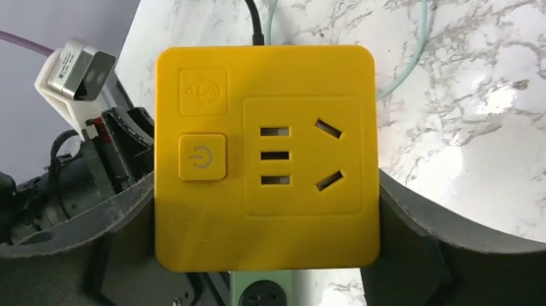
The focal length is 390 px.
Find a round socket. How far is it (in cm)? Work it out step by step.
Position in the image: (263, 299)
Edge pixels: (238, 305), (286, 305)
Size in pixels = 286 - 238 = 48 px
True size ≈ 3.5 cm
Distance = focal length * true size / size in pixels = 390 * 3.5 / 48 = 28.4 cm
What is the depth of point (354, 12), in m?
0.29
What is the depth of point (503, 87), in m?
0.22
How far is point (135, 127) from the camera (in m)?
0.28
